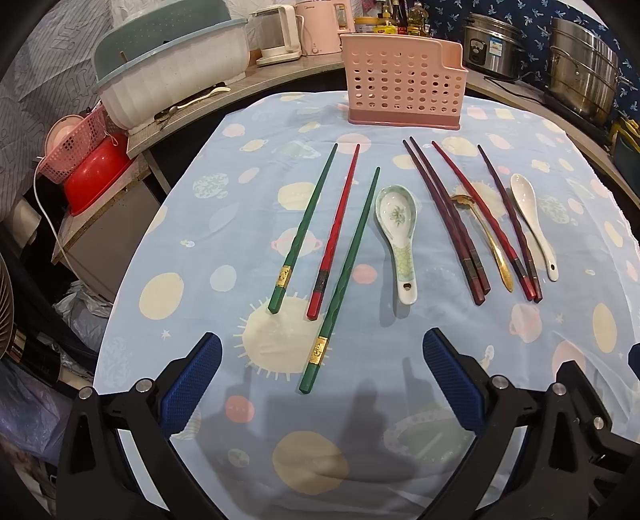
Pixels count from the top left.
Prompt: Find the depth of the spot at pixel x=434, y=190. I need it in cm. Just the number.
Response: 23

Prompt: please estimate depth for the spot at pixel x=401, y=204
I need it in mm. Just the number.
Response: 214

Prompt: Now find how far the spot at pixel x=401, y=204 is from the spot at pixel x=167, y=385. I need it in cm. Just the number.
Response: 22

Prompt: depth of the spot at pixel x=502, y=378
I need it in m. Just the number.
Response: 0.06

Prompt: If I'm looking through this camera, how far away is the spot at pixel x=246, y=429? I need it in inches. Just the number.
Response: 5

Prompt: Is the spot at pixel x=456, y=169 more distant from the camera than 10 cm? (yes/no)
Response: yes

